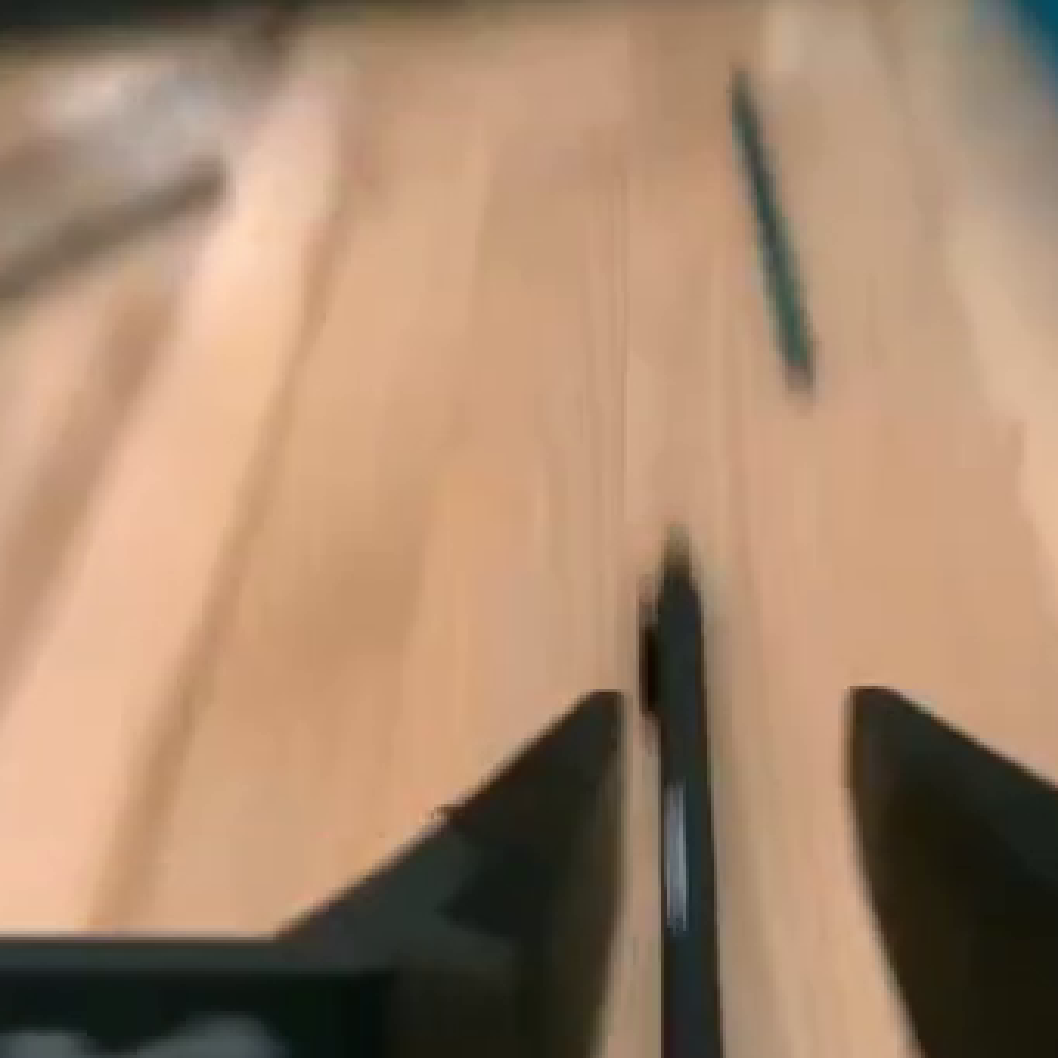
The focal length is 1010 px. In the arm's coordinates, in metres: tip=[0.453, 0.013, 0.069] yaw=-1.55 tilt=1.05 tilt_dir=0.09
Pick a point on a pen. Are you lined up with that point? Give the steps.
Pen: at (674, 739)
Going straight down, the gripper lands at: (763, 957)
Error right in the image: about -0.013 m
Error up in the image: about 0.037 m
Image right, in the arm's axes = (cos(yaw), sin(yaw)) = (cos(-1.55), sin(-1.55)) = (0.021, -1.000)
Image up, in the arm's axes = (-sin(yaw), cos(yaw)) = (1.000, 0.021)
Move = error right * image right + error up * image up = -0.013 * (0.021, -1.000) + 0.037 * (1.000, 0.021) = (0.037, 0.014) m
Target = tip + move = (0.453, 0.013) + (0.037, 0.014) = (0.490, 0.027) m
Length of the move = sqrt(0.037^2 + 0.014^2) = 0.040 m
Lined up (within 0.02 m)? 0.040 >= 0.02, so no
